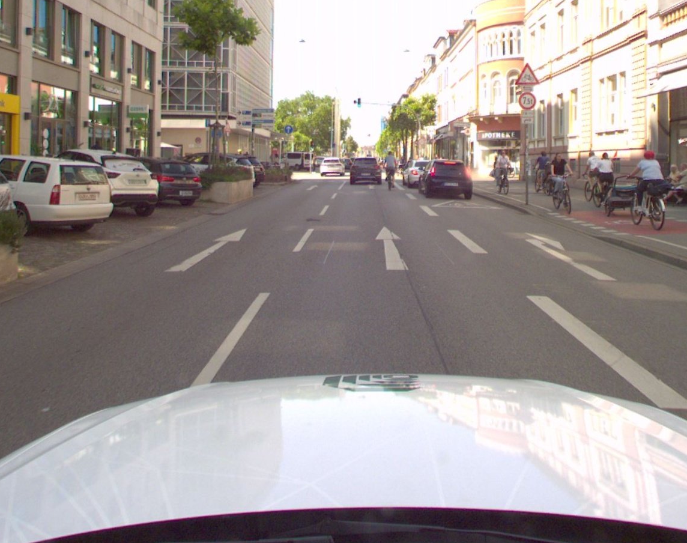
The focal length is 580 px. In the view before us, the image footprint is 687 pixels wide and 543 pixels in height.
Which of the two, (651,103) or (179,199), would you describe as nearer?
(179,199)

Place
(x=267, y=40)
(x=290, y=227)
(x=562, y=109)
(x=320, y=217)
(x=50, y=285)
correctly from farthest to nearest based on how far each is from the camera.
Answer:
1. (x=267, y=40)
2. (x=562, y=109)
3. (x=320, y=217)
4. (x=290, y=227)
5. (x=50, y=285)

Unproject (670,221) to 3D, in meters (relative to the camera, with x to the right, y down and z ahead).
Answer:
(7.94, -1.19, 13.92)

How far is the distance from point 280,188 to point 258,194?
4849 millimetres

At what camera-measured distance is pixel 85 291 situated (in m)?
7.11

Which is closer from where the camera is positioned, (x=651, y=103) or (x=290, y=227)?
(x=290, y=227)

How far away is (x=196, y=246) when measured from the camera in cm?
1048

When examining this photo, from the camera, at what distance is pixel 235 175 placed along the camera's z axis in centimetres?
2052

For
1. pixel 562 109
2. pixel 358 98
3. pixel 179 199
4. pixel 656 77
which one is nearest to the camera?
pixel 179 199

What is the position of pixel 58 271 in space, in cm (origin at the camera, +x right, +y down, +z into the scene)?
(-398, -5, 846)

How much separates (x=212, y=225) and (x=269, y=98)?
216 ft

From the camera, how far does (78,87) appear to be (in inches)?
1044

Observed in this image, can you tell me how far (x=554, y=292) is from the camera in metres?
6.92

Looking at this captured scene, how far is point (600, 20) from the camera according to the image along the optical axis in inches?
917

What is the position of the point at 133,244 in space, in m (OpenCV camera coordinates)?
(-3.87, -0.53, 10.99)

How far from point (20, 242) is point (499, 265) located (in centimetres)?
641

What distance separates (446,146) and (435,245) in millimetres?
60825

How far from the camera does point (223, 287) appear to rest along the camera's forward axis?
712 centimetres

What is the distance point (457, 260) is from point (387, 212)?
7229 millimetres

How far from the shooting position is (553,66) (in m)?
29.6

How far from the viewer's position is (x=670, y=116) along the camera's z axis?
18.9 meters

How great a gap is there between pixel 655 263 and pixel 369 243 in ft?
15.2

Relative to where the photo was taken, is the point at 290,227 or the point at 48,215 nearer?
the point at 48,215
